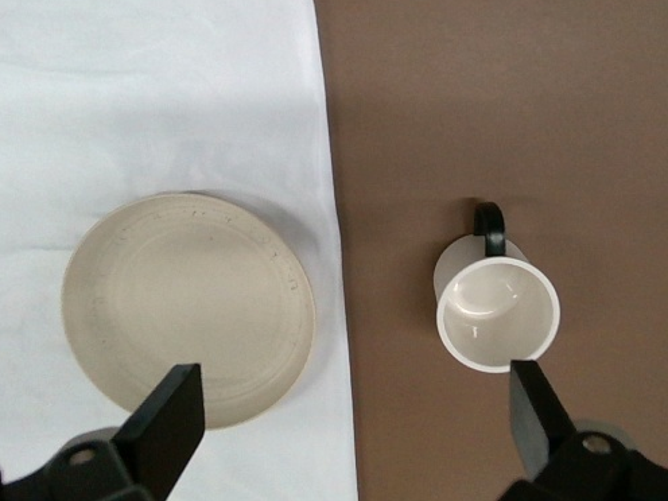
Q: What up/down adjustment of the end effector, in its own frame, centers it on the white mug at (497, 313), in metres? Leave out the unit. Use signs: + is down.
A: 0.101
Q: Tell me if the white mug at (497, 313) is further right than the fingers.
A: Yes
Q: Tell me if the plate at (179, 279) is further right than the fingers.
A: No
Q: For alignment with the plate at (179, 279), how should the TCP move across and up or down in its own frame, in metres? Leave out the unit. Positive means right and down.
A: (-0.179, 0.065)
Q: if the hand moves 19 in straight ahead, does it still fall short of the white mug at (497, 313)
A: No
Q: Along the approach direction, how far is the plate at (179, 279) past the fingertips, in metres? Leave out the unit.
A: 0.305
